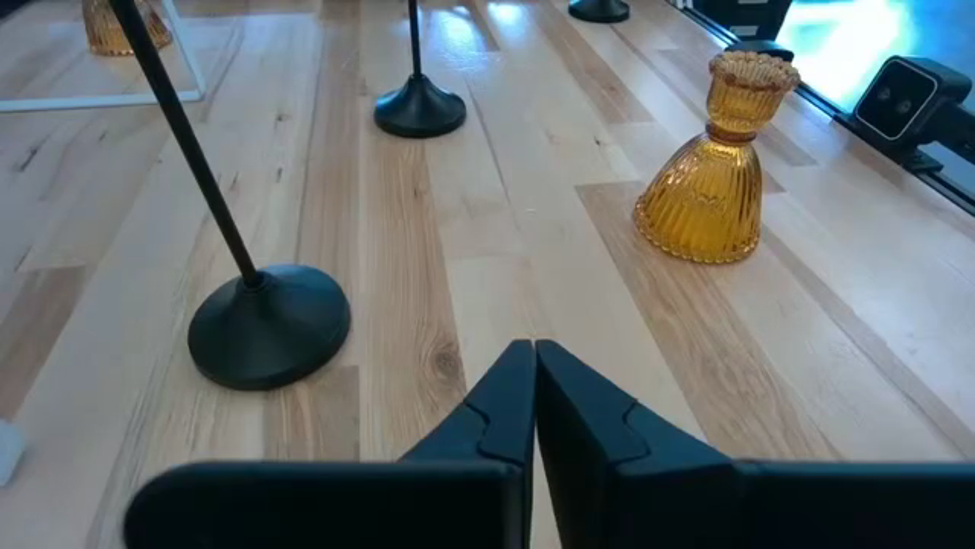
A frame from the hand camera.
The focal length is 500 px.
**Estimate how much forward motion is left before the fingertips draw even with the thin black stem seen at (133, 31).
A: 2.3 inches
B: 1.2 inches**
A

**For a straight-on approach to the thin black stem seen at (133, 31), what lateral and vertical repositioning does the gripper need first?
A: 4.4 inches to the right, then 2.9 inches down
B: 4.4 inches to the left, then 2.9 inches up
C: 4.4 inches to the right, then 2.9 inches up
D: 4.4 inches to the left, then 2.9 inches down**
B

**If the end effector travels 2 inches straight along where it's pointed, does it stop short of the stand seen at (268, 325)?
A: Yes
B: No**
A

